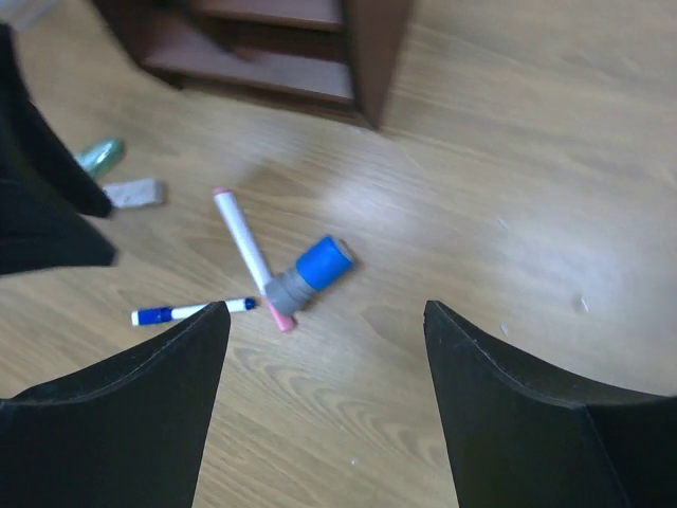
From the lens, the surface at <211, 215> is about 13.2 in away.
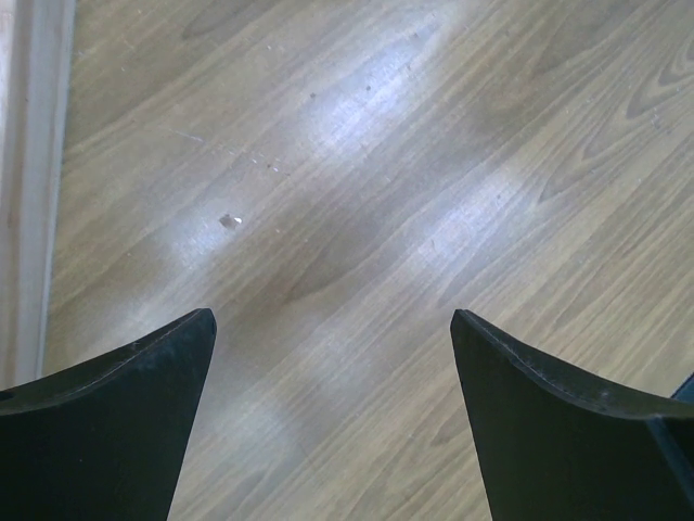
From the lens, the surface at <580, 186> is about 11.4 in away.
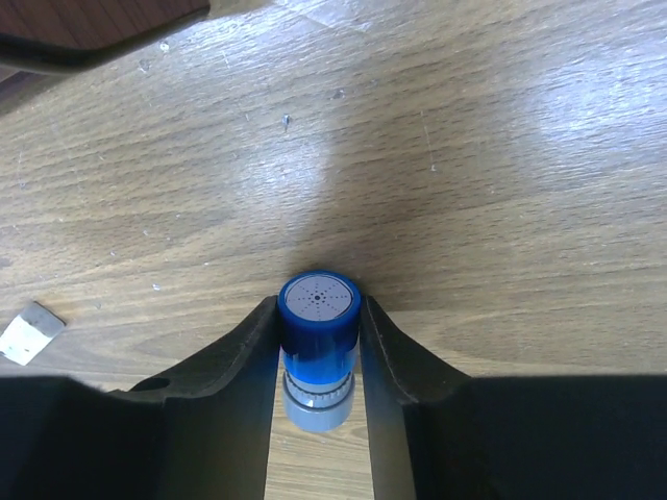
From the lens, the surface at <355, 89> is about 4.2 in away.
